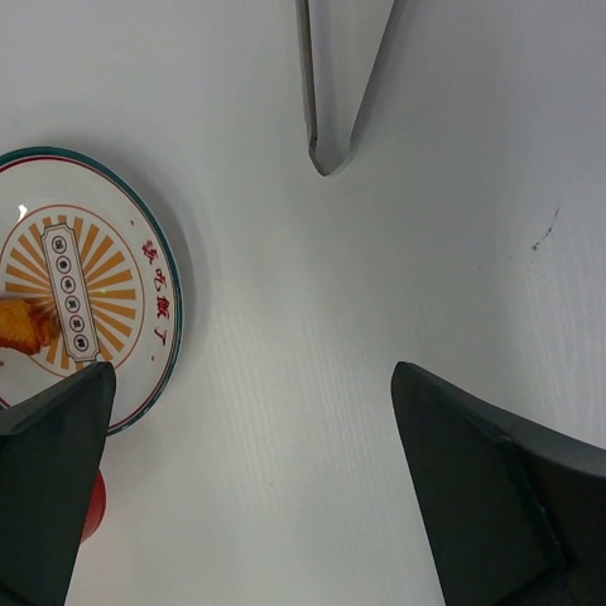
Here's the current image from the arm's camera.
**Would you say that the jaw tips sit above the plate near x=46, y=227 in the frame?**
no

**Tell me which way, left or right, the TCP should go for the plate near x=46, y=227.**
left

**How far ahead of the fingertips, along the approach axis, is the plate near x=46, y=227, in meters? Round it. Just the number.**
0.18

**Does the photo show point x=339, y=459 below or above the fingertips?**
below

